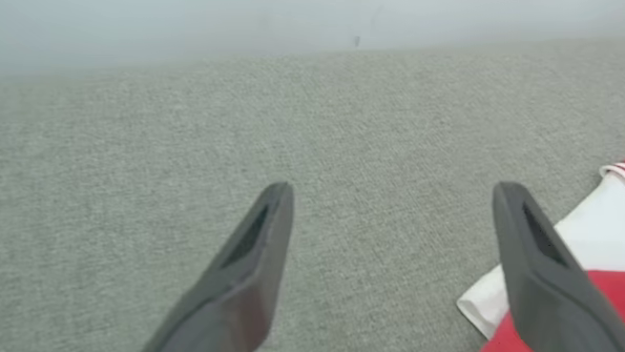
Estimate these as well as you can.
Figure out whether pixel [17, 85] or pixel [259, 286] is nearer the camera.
Pixel [259, 286] is closer.
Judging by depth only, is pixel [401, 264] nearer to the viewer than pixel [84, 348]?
No.
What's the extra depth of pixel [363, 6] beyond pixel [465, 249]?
By about 0.249 meters.
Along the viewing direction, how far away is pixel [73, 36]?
0.389 meters or so.
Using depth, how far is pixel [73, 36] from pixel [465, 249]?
I get 0.328 meters.
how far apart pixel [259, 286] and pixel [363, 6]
I get 0.400 meters.
